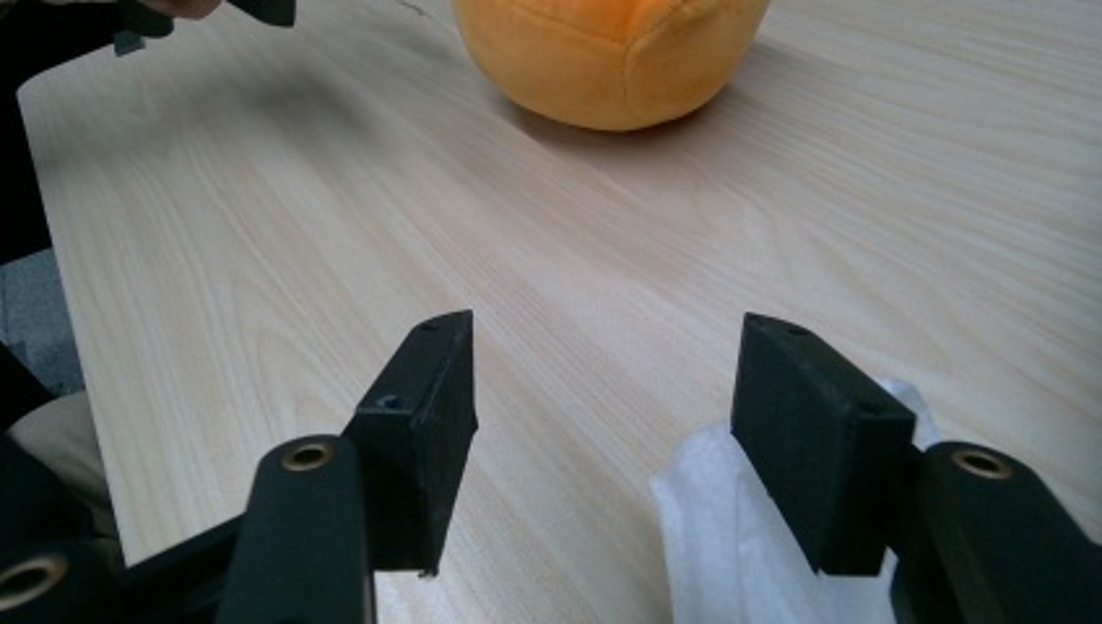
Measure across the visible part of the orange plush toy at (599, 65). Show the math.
Actual size ≈ 11.3 cm
Edges: (479, 65), (736, 65)
Size in pixels = 736 - 479 = 257 px
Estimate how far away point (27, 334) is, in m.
1.26
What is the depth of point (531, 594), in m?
0.15
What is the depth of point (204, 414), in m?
0.21
